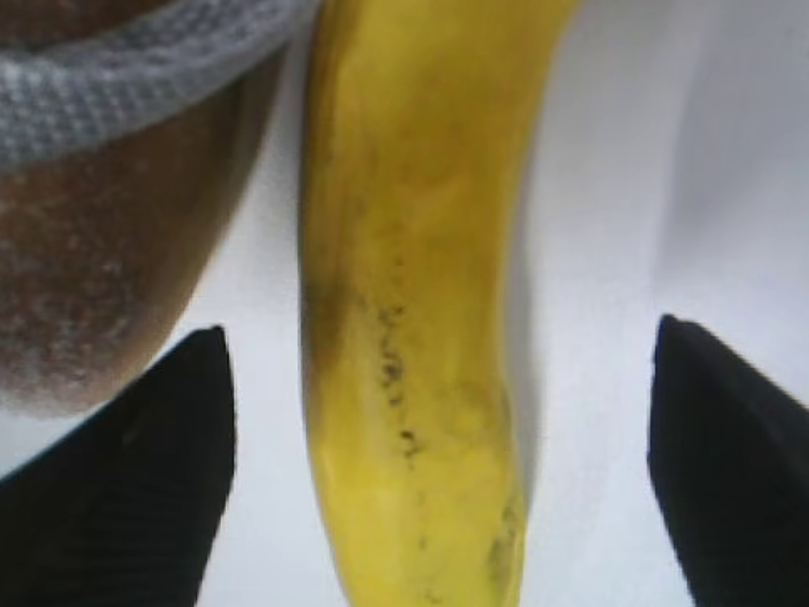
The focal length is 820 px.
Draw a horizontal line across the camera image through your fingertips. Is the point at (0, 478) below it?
Yes.
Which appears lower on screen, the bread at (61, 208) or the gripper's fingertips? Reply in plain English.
The gripper's fingertips are lower in the photo.
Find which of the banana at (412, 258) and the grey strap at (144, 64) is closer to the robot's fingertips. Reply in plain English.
The banana is closer.
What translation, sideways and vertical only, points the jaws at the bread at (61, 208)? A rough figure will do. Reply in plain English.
I'd say 2 inches to the left and 1 inch up.
